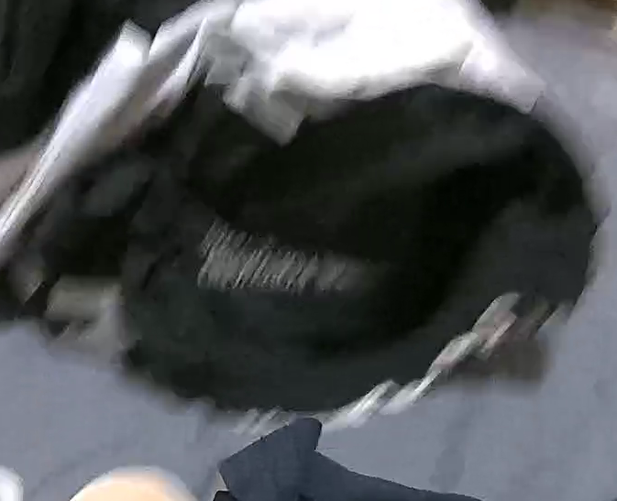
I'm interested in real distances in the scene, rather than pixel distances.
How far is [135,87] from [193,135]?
0.031 metres

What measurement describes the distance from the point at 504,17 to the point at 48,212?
0.942 m

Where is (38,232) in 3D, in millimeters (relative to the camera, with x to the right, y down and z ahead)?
(-109, -9, 264)

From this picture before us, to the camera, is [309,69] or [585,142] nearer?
[309,69]

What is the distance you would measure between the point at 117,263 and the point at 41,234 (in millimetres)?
34

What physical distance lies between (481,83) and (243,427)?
0.174m

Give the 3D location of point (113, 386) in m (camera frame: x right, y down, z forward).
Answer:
(-0.081, 0.056, 0.273)

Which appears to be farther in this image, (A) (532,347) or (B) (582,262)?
(A) (532,347)

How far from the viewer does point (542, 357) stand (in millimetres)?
340

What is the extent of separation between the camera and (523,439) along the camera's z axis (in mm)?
288

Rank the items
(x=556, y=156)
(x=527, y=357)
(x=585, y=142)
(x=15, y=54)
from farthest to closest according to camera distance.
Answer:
1. (x=585, y=142)
2. (x=527, y=357)
3. (x=556, y=156)
4. (x=15, y=54)

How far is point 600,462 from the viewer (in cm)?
28.5

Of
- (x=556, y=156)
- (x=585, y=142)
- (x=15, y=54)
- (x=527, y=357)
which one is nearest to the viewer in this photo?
(x=15, y=54)

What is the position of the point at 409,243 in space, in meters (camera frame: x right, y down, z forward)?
(0.042, -0.003, 0.284)

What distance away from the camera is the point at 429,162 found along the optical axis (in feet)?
0.873

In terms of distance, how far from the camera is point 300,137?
0.274 m

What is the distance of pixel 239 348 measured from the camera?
274mm

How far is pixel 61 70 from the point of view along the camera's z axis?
0.256 m

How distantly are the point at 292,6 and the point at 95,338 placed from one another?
17.2cm

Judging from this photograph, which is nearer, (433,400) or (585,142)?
(433,400)

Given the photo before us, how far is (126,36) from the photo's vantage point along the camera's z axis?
0.266 m

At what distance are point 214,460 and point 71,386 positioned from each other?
0.224 ft

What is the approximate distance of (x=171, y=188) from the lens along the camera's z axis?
10.84 inches
